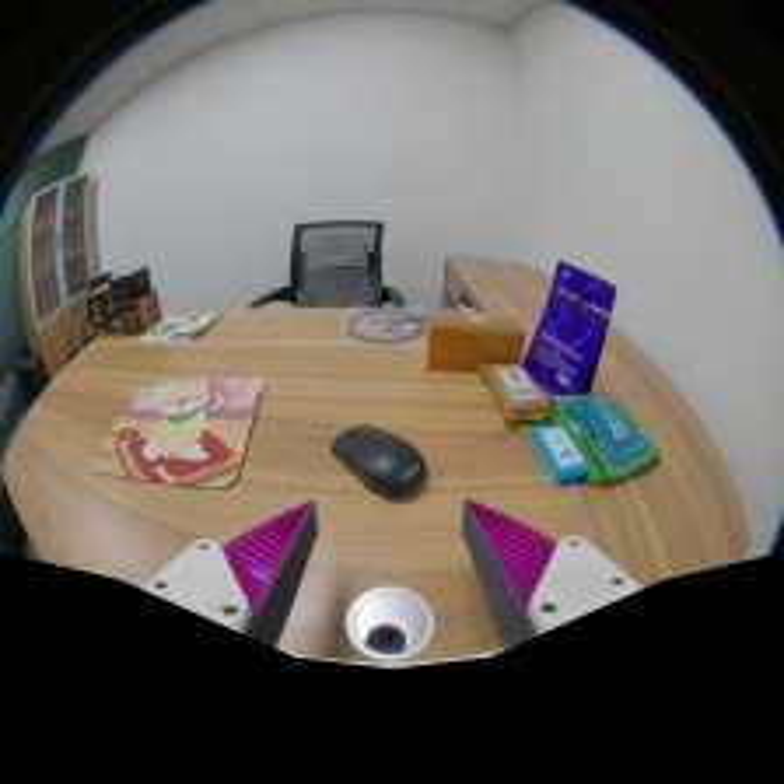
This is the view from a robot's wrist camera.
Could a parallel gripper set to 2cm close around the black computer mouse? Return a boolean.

False

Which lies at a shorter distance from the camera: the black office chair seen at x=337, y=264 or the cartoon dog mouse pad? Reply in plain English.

Of the black office chair seen at x=337, y=264 and the cartoon dog mouse pad, the camera is closer to the cartoon dog mouse pad.

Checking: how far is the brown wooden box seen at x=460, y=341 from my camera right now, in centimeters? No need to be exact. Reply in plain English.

Measured from the camera, the brown wooden box seen at x=460, y=341 is 45cm away.

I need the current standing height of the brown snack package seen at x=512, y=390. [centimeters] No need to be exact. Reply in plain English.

The brown snack package seen at x=512, y=390 stands 3cm high.

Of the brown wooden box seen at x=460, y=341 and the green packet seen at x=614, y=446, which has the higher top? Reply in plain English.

Of the brown wooden box seen at x=460, y=341 and the green packet seen at x=614, y=446, the brown wooden box is taller.

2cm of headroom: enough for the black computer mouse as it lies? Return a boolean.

False

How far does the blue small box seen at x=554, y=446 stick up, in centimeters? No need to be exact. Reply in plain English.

In this pose, the height of the blue small box seen at x=554, y=446 is 2cm.

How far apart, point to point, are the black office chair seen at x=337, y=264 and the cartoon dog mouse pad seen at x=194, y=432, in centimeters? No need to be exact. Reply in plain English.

The distance separating the black office chair seen at x=337, y=264 and the cartoon dog mouse pad seen at x=194, y=432 is roughly 101cm.

